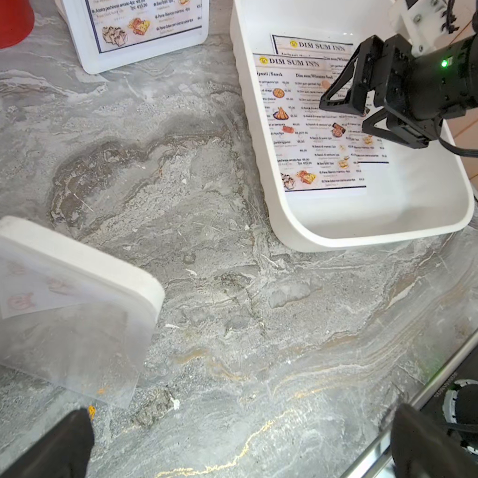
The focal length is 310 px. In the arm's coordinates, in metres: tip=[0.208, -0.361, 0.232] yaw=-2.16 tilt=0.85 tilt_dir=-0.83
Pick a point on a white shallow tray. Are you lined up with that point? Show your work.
White shallow tray: pixel (417, 201)
Going straight down, the gripper lands at: (180, 383)
Gap right in the image ≈ 0.289 m
Gap up in the image ≈ 0.199 m
Image right, in the arm's axes = (cos(yaw), sin(yaw)) = (cos(-2.16), sin(-2.16)) = (-0.556, -0.831)
Image up, in the arm's axes = (-sin(yaw), cos(yaw)) = (0.831, -0.556)
Move = gap right * image right + gap up * image up = 0.289 * (-0.556, -0.831) + 0.199 * (0.831, -0.556) = (0.005, -0.351) m
Target = tip + move = (0.208, -0.361) + (0.005, -0.351) = (0.213, -0.712) m
Length of the move = sqrt(0.005^2 + (-0.351)^2) = 0.351 m
Lined up (within 0.02 m)? 0.351 >= 0.02, so no
